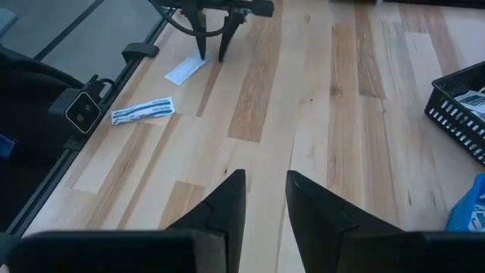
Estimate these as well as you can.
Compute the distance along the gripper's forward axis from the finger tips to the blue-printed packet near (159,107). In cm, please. 24.5 centimetres
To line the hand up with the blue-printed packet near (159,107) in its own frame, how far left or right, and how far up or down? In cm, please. 13.0 centimetres to the left, then 2.7 centimetres down
